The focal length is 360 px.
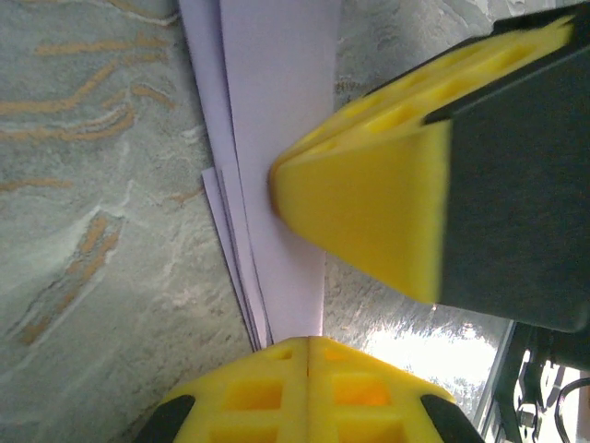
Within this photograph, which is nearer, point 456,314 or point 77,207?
point 77,207

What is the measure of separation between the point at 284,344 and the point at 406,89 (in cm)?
6.8

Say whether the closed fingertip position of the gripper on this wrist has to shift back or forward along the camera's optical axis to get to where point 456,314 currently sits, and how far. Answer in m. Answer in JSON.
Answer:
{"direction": "forward", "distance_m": 0.091}

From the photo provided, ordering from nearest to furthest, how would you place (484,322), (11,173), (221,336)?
(11,173)
(221,336)
(484,322)

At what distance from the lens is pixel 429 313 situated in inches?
6.30

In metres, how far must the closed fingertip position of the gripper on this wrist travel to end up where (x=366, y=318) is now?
0.038

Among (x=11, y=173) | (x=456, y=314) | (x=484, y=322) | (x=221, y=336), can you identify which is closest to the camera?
(x=11, y=173)

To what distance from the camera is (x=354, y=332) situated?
0.391 ft

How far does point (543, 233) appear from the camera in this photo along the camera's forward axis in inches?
2.51

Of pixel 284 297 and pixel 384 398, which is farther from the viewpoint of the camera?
pixel 284 297

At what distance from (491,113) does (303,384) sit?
0.056m

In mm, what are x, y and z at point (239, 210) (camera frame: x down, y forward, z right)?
(-3, 85, -14)

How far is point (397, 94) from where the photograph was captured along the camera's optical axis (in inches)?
3.45

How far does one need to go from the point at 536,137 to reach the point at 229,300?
68 millimetres

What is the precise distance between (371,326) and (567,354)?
238mm

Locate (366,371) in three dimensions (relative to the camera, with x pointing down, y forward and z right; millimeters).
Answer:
(29, 71, 13)

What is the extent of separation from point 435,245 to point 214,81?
5.7 centimetres

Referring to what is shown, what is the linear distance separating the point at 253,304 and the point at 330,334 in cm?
3.3

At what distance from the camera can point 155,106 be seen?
7.0 centimetres

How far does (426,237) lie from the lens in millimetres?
64

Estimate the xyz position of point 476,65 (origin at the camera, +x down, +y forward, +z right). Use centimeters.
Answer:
(-3.2, 7.3, 3.6)

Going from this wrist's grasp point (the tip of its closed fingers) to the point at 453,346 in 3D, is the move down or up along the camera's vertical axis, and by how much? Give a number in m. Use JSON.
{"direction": "down", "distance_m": 0.027}

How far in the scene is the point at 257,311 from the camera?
0.294 feet

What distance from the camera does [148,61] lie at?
0.226 ft

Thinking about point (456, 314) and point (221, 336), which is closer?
point (221, 336)

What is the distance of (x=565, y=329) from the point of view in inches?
2.87

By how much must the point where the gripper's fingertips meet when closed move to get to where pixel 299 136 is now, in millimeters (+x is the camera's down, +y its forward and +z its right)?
(-58, 4, -1)
